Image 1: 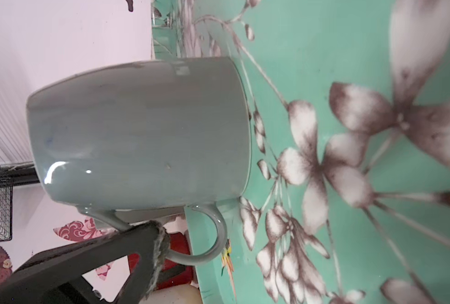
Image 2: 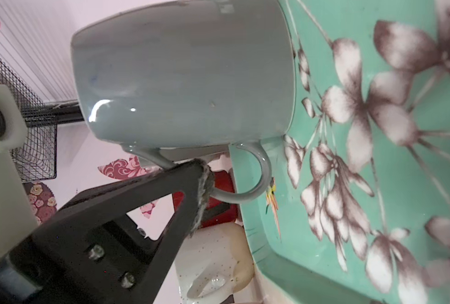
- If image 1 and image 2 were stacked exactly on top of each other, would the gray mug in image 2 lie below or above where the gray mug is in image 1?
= above
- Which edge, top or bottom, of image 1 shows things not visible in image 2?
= top
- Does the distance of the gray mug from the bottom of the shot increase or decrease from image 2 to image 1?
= decrease
